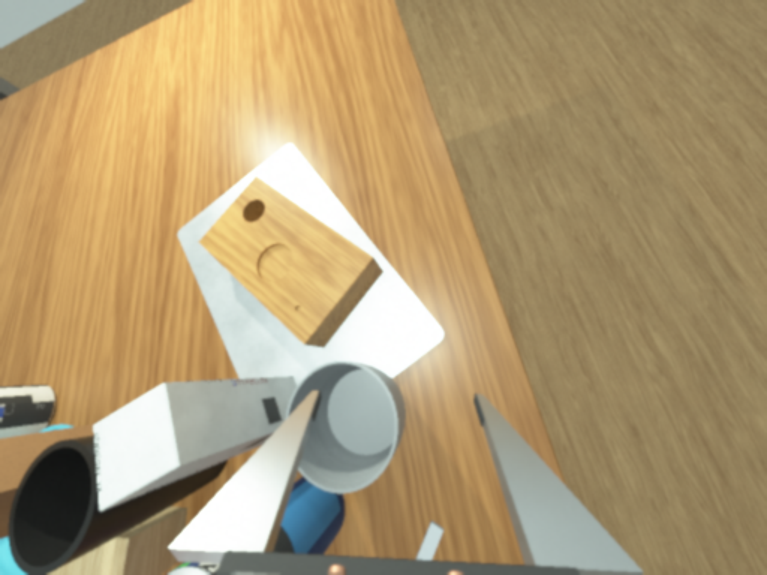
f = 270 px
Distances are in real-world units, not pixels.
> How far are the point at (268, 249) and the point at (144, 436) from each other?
about 181 mm
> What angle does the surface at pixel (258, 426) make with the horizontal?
about 90 deg
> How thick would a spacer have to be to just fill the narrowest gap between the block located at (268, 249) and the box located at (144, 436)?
about 41 mm
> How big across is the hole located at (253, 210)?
about 28 mm
